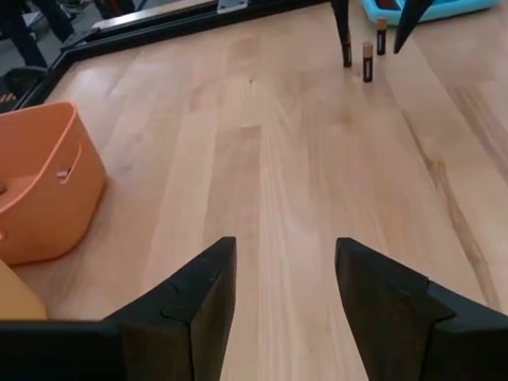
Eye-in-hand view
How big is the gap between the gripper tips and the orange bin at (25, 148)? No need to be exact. 14 inches
